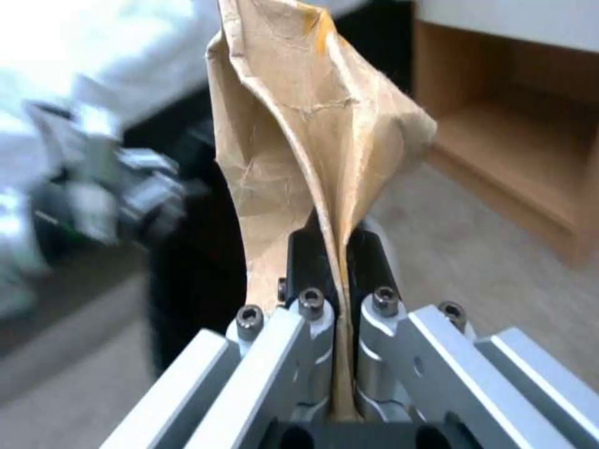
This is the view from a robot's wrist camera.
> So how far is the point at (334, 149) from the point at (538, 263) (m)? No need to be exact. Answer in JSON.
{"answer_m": 0.60}
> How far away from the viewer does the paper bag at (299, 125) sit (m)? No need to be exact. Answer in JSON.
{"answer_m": 0.12}
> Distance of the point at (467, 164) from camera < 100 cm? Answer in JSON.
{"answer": true}
